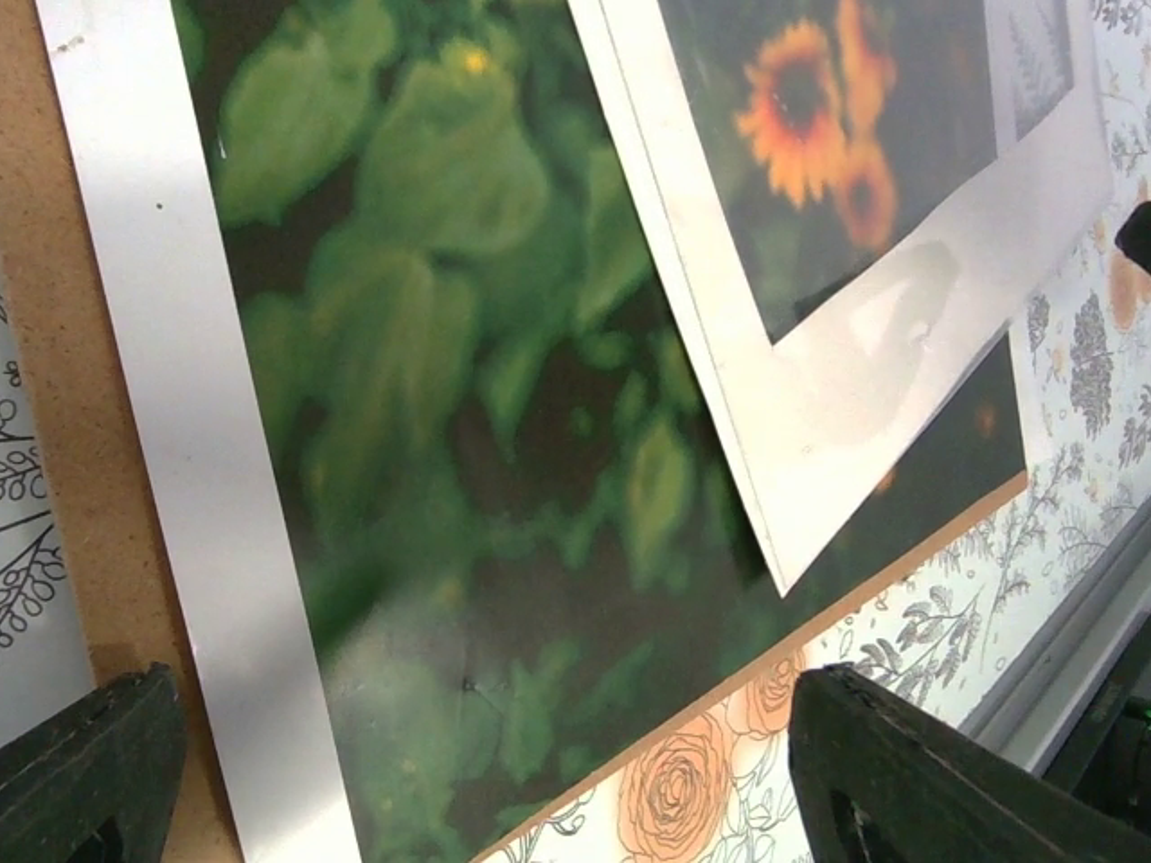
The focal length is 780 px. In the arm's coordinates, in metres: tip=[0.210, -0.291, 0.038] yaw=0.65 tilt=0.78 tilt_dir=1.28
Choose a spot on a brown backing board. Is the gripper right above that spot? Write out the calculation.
Brown backing board: pixel (58, 315)
Where the gripper would land: (369, 659)
Error right in the image ≈ -0.042 m
Error up in the image ≈ 0.048 m
Image right, in the arm's axes = (cos(yaw), sin(yaw)) = (cos(0.65), sin(0.65)) = (0.796, 0.605)
Image up, in the arm's axes = (-sin(yaw), cos(yaw)) = (-0.605, 0.796)
Move = error right × image right + error up × image up = -0.042 × (0.796, 0.605) + 0.048 × (-0.605, 0.796) = (-0.062, 0.013) m
New position = tip + move = (0.210, -0.291) + (-0.062, 0.013) = (0.148, -0.278) m
Length of the move = √((-0.062)² + 0.013²) = 0.063 m
Lined up (within 0.02 m)? 0.063 ≥ 0.02, so no
